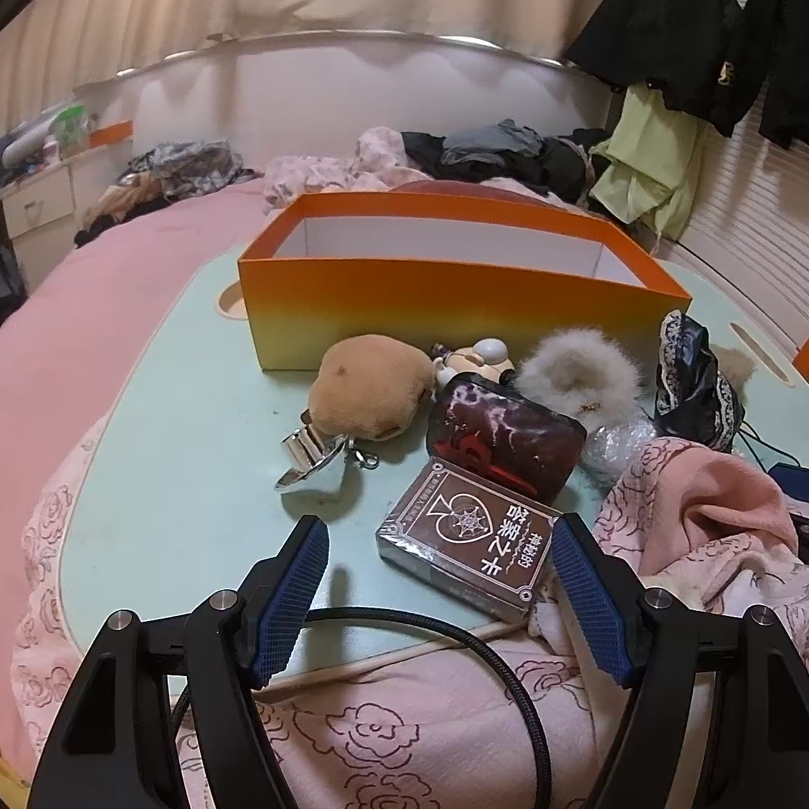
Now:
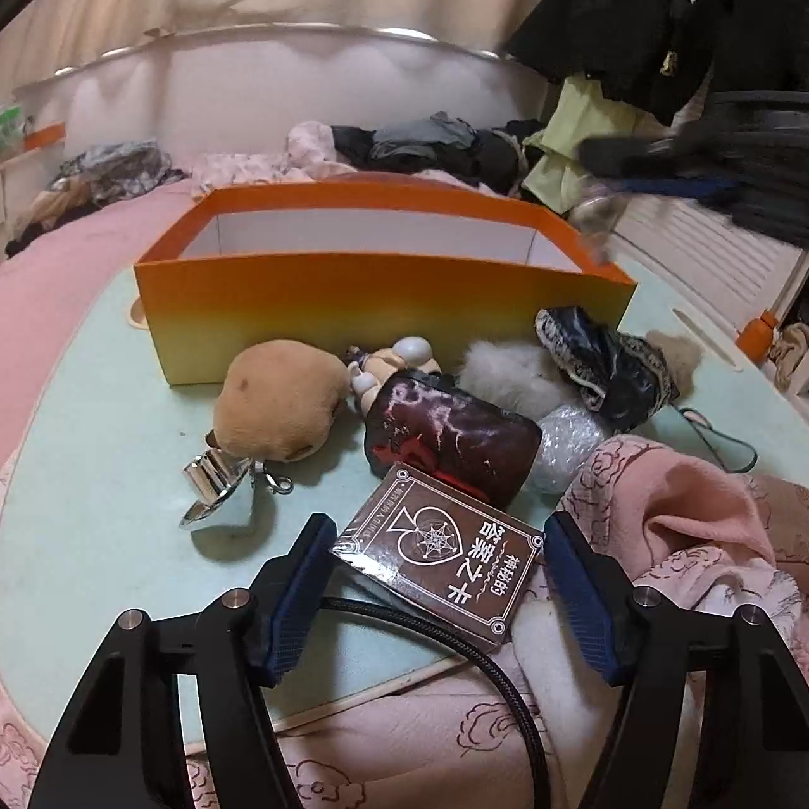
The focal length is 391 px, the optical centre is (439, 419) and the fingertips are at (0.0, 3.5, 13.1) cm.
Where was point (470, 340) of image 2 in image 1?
[537, 345]
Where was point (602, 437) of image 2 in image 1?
[655, 436]
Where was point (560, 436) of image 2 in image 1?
[620, 436]
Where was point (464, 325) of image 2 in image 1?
[537, 330]
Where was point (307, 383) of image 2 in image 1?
[399, 373]
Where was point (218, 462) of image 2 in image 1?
[315, 436]
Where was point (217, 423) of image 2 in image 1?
[313, 403]
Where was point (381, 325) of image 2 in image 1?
[463, 326]
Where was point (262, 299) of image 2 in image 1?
[357, 298]
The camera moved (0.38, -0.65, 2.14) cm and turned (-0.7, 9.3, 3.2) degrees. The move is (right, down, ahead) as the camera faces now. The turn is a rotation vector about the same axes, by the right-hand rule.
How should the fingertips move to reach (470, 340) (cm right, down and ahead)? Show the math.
Match in image 1: (537, 345)
Lens distortion: small
Without the rotation = (537, 345) rotated by (0.7, -9.3, -3.2) degrees = (468, 339)
Parallax in x = 468 - 470 = -2 px, too small to triangulate
Estimated depth: about 18.1 cm
Right of the camera = (x - centre x) * depth / focal length = (470 - 439) * 18.1 / 391 = 1.4 cm
Down from the camera = (y - centre y) * depth / focal length = (340 - 419) * 18.1 / 391 = -3.7 cm
From the fingertips = (right, down, depth) - fingertips = (1.4, -3.7, 18.1) - (0.0, 3.5, 13.1) = (1.4, -7.2, 5.0) cm
Would closing now pinch that exact spot? no
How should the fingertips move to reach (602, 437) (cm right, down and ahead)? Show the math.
Match in image 1: (655, 436)
Lens distortion: too large to triangulate
Estimated depth: about 13.7 cm
Right of the camera: about 6.1 cm
Down from the camera: about 0.7 cm
From the fingertips = (right, down, depth) - fingertips = (6.1, 0.7, 13.7) - (0.0, 3.5, 13.1) = (6.1, -2.8, 0.6) cm
Would closing now pinch that exact spot? no
